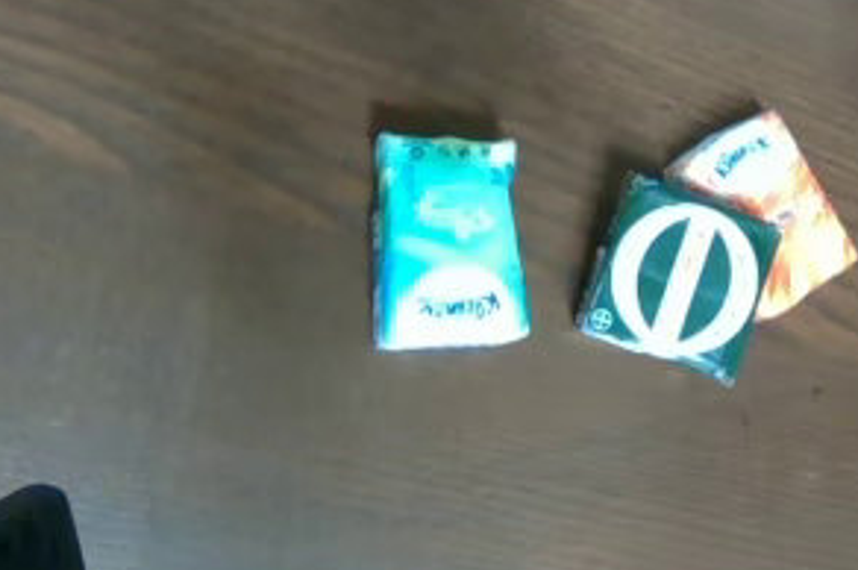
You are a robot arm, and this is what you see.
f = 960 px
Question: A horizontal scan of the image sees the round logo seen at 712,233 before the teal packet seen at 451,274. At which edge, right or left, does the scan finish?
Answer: left

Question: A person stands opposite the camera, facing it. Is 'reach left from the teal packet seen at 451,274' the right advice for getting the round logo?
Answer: yes

